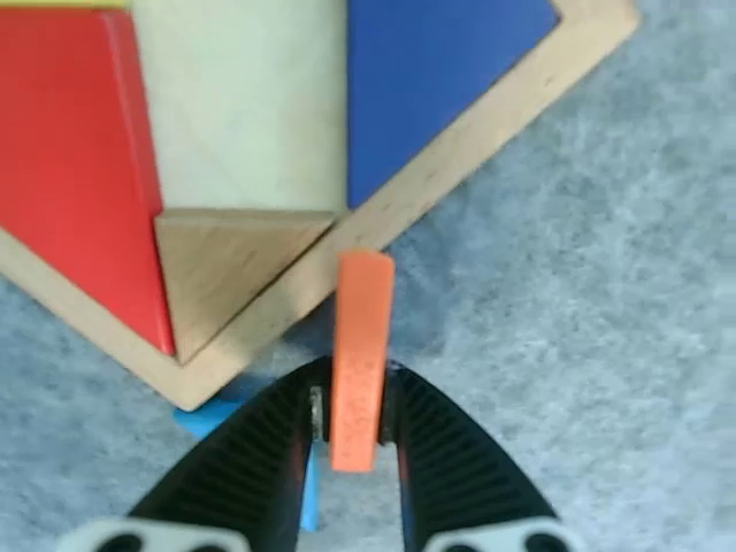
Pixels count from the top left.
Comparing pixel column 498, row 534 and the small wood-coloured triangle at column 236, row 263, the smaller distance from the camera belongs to pixel column 498, row 534.
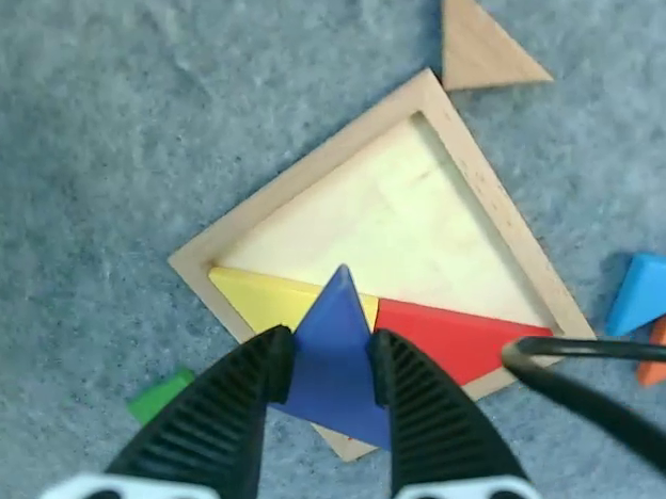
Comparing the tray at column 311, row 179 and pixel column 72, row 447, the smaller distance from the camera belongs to the tray at column 311, row 179.
